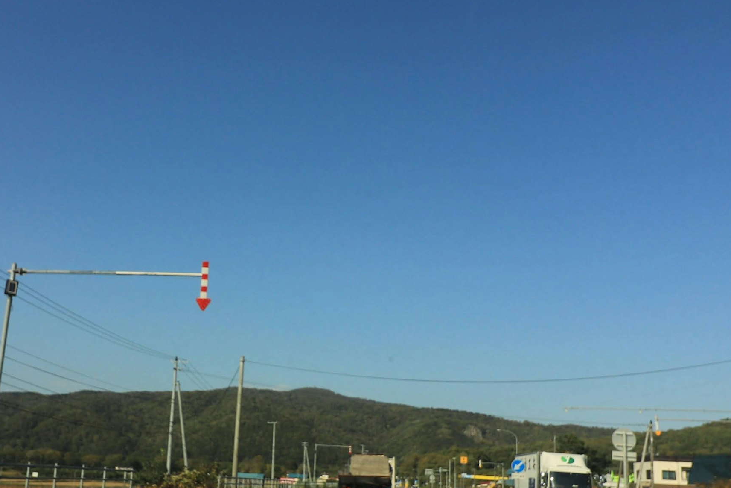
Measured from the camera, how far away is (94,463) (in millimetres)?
33200

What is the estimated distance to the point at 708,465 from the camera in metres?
80.1

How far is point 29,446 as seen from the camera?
62.7 meters

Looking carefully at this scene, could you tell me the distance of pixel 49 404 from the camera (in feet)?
209

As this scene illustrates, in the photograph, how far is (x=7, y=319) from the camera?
75.0 feet

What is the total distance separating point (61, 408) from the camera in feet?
207

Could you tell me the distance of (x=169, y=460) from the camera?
4705 centimetres

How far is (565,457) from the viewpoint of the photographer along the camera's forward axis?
44.9 m
